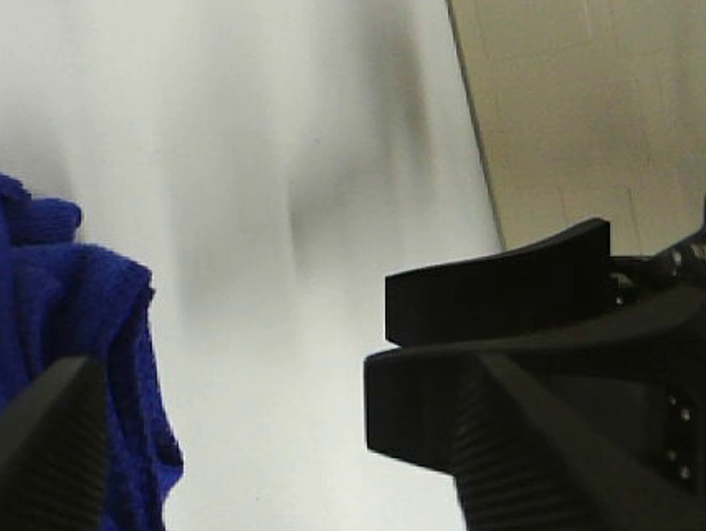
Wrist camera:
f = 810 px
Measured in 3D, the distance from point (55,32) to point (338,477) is 0.195 meters.
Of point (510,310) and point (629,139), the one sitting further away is point (629,139).
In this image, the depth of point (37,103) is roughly 0.219 meters.
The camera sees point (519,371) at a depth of 0.115 meters.
